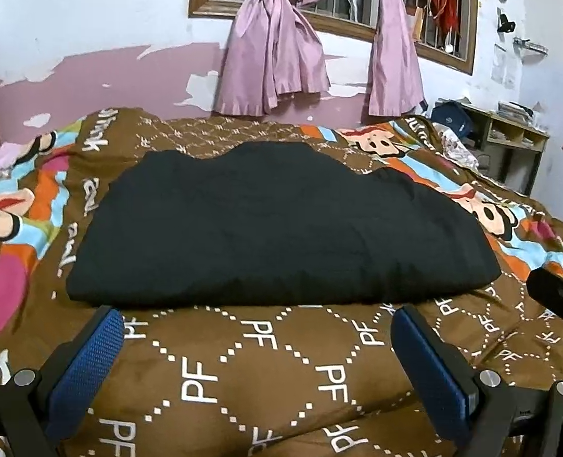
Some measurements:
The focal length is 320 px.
<question>From the camera, how far is the black garment at (279, 226)?</question>
<answer>~281 mm.</answer>
<question>Tell me the distance between the camera and the brown patterned bedspread at (253, 388).</question>
<answer>~211 mm.</answer>
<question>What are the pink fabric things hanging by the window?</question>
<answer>Curtains.</answer>
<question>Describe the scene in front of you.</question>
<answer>A dark piece of cloth is spread out on a brown blanket with white lettering and colorful cartoon faces. Behind it is a wall with worn pink and white paint, a window with pink curtains, and a small desk on the right with things on it. Your two blue-padded gripper fingers are visible at the bottom.</answer>
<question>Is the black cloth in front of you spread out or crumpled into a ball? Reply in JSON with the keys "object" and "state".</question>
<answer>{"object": "black cloth", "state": "spread out"}</answer>
